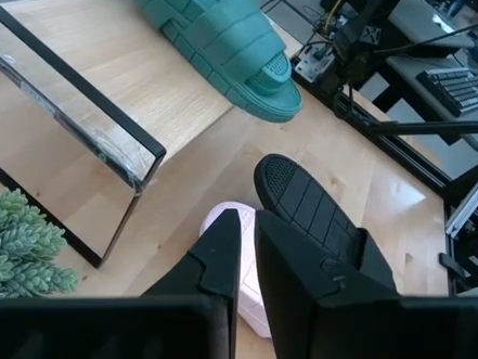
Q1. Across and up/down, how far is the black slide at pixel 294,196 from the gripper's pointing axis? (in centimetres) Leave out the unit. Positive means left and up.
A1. [-8.2, -12.7]

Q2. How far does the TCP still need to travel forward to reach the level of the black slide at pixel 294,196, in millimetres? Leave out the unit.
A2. 298

